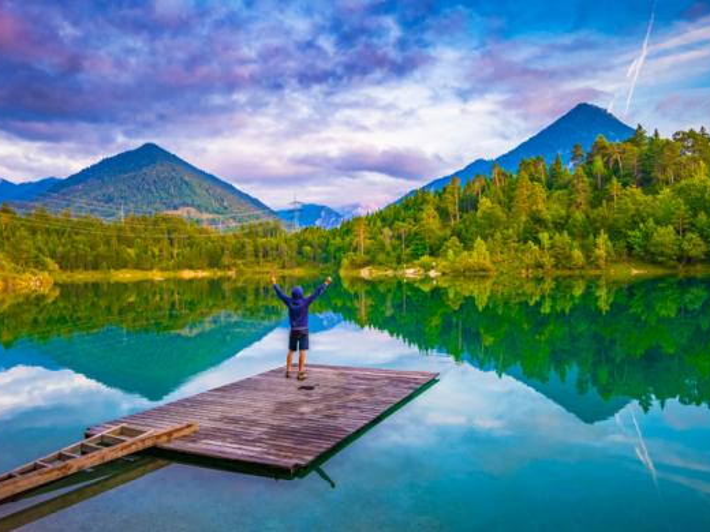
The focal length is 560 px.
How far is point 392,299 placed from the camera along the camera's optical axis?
200 feet

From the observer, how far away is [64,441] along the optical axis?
13937 millimetres

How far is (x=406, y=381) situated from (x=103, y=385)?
11447mm

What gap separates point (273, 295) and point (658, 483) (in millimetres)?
63994

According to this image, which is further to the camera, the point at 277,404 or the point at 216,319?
the point at 216,319

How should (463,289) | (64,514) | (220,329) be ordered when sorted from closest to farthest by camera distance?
(64,514), (220,329), (463,289)

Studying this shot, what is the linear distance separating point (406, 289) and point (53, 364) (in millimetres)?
56129

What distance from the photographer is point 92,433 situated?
12.9m

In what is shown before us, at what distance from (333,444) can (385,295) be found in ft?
186

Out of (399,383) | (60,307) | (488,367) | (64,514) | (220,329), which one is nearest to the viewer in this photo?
(64,514)

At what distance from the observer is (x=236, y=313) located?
49.4 metres

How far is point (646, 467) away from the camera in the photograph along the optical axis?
38.1 feet

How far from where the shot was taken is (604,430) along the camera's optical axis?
1424cm

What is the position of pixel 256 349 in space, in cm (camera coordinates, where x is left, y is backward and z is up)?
(521, -2940, -440)

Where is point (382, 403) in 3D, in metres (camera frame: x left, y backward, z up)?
(-0.76, -15.61, -3.80)

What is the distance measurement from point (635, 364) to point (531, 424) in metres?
9.89

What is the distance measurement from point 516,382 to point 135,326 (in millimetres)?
29528

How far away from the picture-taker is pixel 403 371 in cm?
1980

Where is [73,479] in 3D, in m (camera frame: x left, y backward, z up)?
(5.48, -10.79, -4.15)

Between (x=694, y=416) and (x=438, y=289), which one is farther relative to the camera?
(x=438, y=289)

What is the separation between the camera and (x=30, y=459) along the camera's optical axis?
41.8 ft

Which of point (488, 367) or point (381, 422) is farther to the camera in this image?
point (488, 367)

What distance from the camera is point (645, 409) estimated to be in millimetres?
16066
